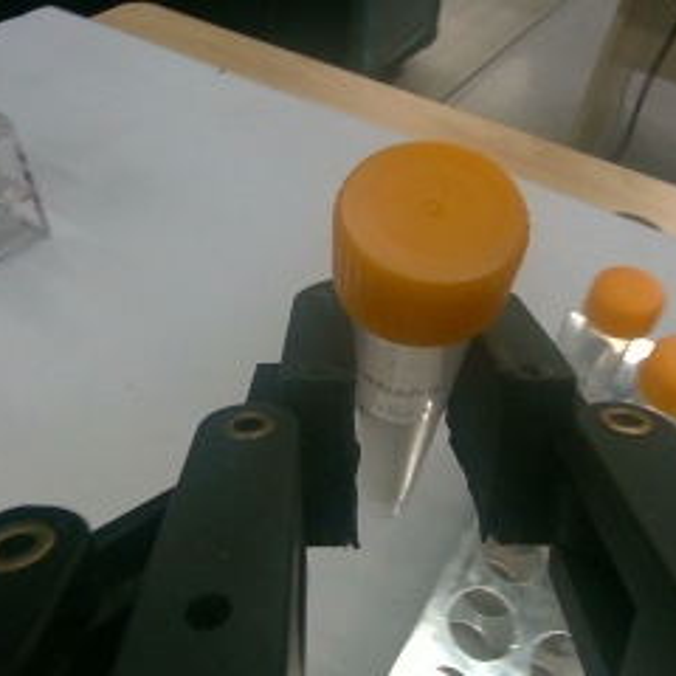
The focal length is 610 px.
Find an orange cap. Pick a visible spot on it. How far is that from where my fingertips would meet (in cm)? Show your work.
Where the fingertips would meet: pixel (404, 384), depth ≈ 11.2 cm
Orange cap: pixel (429, 209), depth ≈ 7.6 cm
Forward = object depth - fingertip depth = 7.6 - 11.2 = -3.6 cm
Right of the fingertips ≈ 0.0 cm
Down from the fingertips ≈ -2.4 cm
Total distance = √(forward² + right² + down²) = √((-3.6)² + 0.0² + (-2.4)²) = 4.3 cm
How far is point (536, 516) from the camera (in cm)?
8.5
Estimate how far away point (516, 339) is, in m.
0.087
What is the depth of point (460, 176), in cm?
7.9
